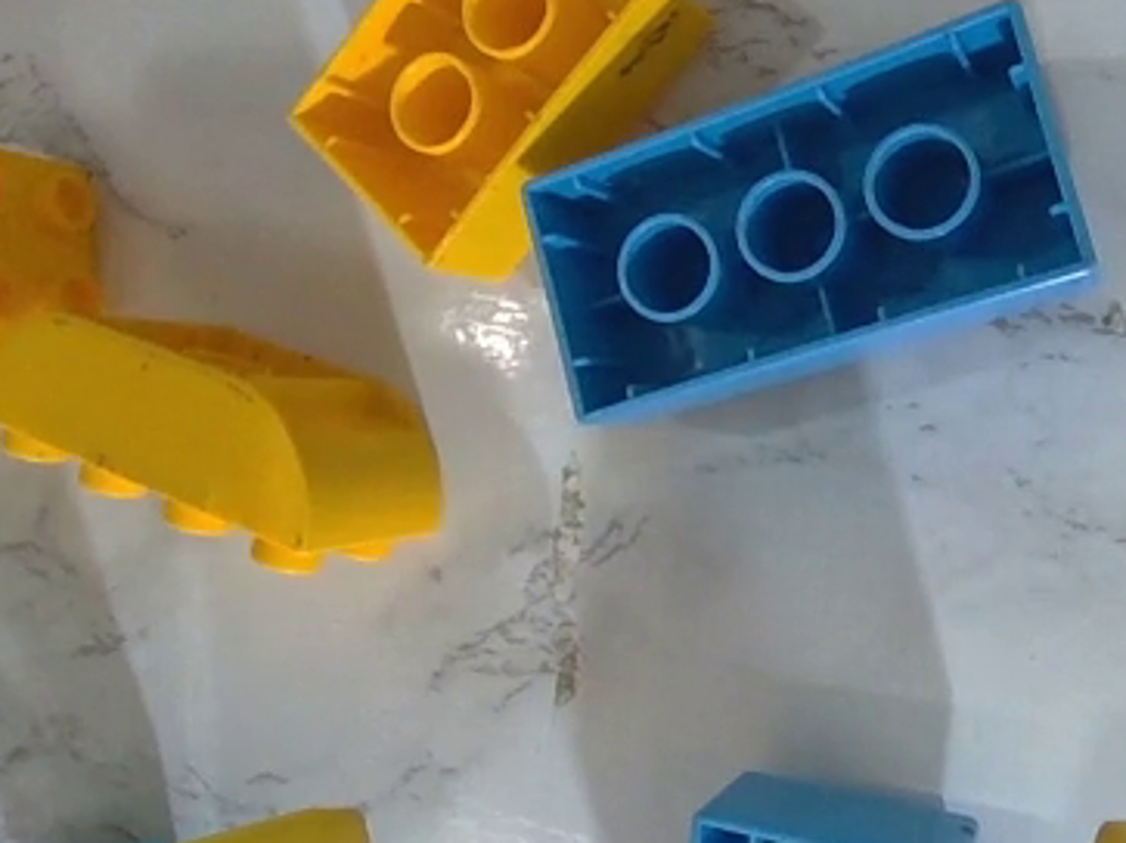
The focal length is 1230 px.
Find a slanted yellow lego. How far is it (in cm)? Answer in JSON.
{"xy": [522, 41], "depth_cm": 15.9}
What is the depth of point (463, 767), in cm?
18.2
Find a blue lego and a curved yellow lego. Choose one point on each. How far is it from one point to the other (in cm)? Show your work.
Blue lego: pixel (888, 199), depth ~ 14.4 cm
Curved yellow lego: pixel (274, 444), depth ~ 15.5 cm
Offset in the image plane ~ 8.2 cm
Depth offset = 15.5 - 14.4 = 1.1 cm
Distance = sqrt(offset in the image plane**2 + depth offset**2) = sqrt(8.2**2 + 1.1**2) = 8.3 cm
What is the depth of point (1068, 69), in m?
0.15
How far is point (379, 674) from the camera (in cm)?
18.7
